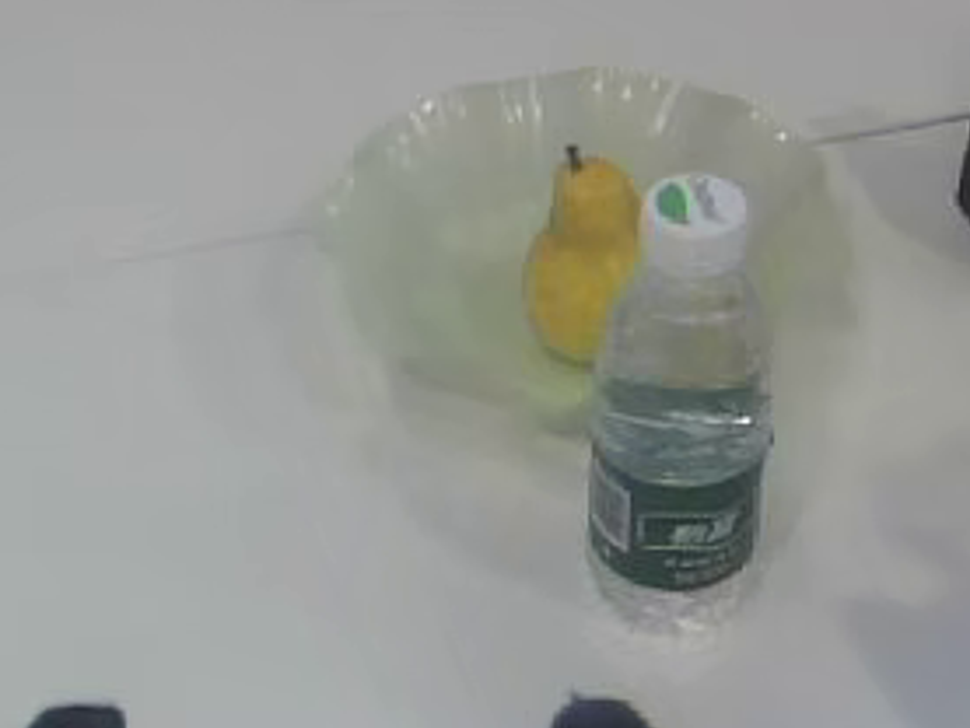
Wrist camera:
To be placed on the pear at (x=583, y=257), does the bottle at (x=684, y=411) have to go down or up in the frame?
up
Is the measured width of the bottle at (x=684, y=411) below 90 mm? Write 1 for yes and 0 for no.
1
